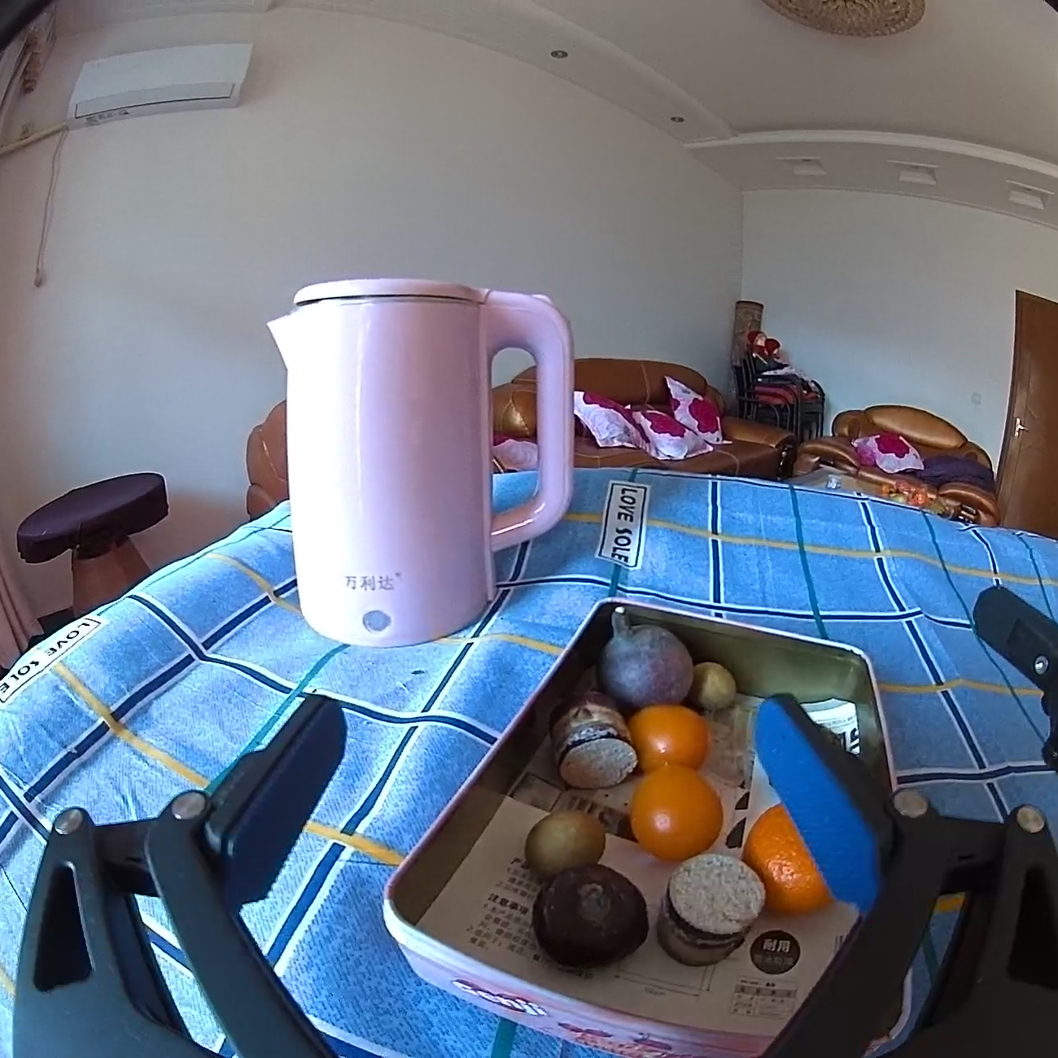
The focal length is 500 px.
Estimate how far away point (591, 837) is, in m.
0.152
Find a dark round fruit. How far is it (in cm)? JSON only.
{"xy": [591, 915], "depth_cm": 12.2}
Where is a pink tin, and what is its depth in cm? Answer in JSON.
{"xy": [732, 633], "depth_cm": 24.5}
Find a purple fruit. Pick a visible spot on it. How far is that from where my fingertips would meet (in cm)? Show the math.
Where the fingertips would meet: pixel (547, 686), depth ≈ 13.1 cm
Purple fruit: pixel (644, 664), depth ≈ 22.2 cm
Ahead = object depth - fingertip depth = 22.2 - 13.1 = 9.1 cm
Right of the fingertips ≈ 4.4 cm
Down from the fingertips ≈ 1.5 cm
Distance = √(ahead² + right² + down²) = √(9.1² + 4.4² + 1.5²) = 10.2 cm
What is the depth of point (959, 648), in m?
0.273
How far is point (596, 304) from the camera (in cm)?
286.2
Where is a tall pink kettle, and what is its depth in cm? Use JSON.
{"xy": [392, 464], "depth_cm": 26.2}
